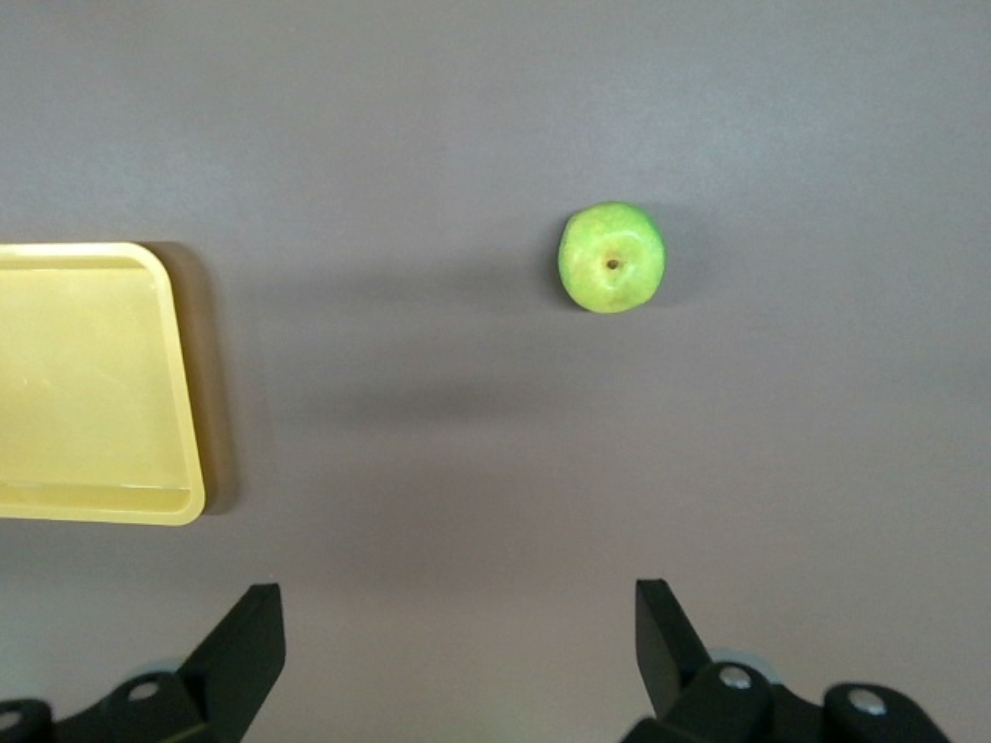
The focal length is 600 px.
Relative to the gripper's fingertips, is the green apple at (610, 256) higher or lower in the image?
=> higher
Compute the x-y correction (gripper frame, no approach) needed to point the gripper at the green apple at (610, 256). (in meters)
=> 0.089 meters right, 0.111 meters up
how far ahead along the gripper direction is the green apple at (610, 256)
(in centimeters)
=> around 25.9 centimeters
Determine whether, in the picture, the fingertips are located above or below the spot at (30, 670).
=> above
